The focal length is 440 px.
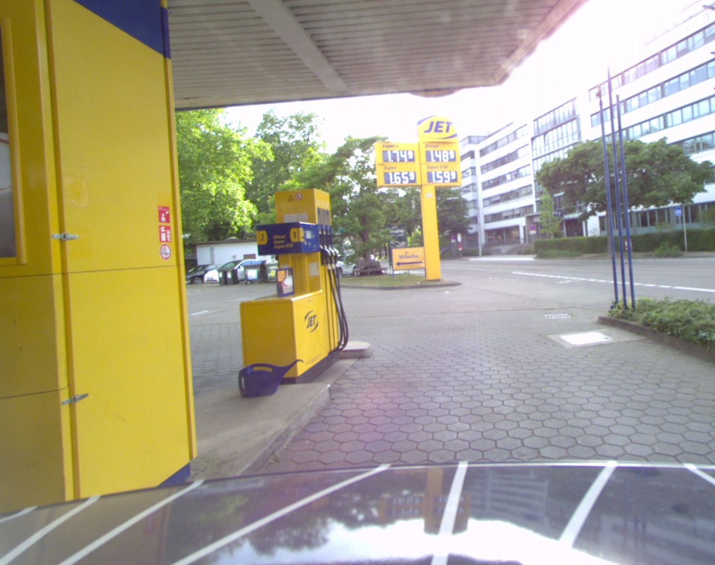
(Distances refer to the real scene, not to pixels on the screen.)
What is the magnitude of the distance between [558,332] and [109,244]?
24.7ft

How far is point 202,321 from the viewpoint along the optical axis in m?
14.7

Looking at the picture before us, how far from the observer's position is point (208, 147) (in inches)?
1602

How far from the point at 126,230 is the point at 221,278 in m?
28.4

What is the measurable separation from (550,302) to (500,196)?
64982 mm

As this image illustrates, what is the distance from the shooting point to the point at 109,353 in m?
2.65

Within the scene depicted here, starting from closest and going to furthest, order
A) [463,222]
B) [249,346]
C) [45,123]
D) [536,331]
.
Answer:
[45,123] < [249,346] < [536,331] < [463,222]

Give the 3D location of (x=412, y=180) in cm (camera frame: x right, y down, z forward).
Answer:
(273, -474, 2025)

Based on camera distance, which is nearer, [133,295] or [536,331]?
[133,295]

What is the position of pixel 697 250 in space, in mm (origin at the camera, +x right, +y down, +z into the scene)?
(24454, -2055, 26925)

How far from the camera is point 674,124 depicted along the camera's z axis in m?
35.3

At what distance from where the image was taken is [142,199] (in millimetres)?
2877

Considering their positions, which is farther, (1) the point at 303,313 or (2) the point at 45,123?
(1) the point at 303,313

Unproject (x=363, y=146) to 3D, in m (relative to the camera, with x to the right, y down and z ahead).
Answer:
(0.58, -8.16, 26.50)

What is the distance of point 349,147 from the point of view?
26208 millimetres

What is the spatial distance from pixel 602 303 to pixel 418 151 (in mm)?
11784

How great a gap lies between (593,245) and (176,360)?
42.6 metres

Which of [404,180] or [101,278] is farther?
[404,180]

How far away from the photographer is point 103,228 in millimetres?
2633

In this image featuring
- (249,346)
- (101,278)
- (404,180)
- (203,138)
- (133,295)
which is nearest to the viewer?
(101,278)

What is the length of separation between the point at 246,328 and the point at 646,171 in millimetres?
31198

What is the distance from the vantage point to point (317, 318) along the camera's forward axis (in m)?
5.72

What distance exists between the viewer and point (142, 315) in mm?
2879
